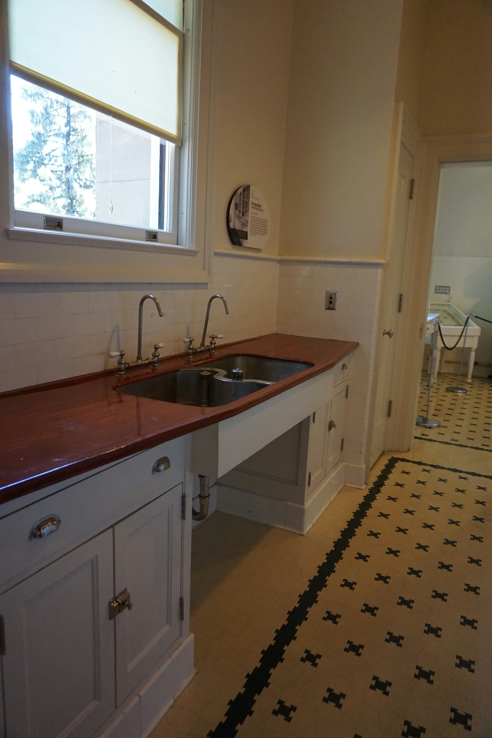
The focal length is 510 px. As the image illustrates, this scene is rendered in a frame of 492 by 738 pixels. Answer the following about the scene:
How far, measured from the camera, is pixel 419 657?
1968 mm

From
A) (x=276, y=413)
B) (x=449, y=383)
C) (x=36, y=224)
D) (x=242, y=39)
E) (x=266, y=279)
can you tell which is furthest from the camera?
(x=449, y=383)

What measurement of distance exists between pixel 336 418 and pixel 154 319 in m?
1.47

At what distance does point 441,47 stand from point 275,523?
11.1ft

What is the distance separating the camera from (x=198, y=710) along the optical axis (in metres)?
1.68

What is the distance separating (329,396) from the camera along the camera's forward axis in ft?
9.59

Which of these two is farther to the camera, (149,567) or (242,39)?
(242,39)

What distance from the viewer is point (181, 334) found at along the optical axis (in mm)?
2582

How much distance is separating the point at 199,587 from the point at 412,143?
3.15 m

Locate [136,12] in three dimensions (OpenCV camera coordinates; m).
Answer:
(-0.45, -1.48, 2.11)

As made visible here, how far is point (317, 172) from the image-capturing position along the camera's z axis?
3.36 m

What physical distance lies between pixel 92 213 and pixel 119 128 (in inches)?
16.3

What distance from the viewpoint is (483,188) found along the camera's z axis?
7348 millimetres

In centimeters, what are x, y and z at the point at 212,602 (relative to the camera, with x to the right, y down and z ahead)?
(-15, 102, 222)

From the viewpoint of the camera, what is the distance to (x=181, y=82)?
2.40 meters

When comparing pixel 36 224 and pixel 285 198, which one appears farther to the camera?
pixel 285 198

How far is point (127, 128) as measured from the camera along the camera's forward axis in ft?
7.18

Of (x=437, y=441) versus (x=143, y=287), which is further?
(x=437, y=441)

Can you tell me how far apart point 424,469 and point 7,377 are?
3.13m

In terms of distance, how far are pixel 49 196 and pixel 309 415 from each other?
158cm

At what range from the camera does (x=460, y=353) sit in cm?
763

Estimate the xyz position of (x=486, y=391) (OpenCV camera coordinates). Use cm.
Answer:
(310, 29, 657)

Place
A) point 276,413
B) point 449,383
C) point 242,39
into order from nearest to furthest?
point 276,413, point 242,39, point 449,383
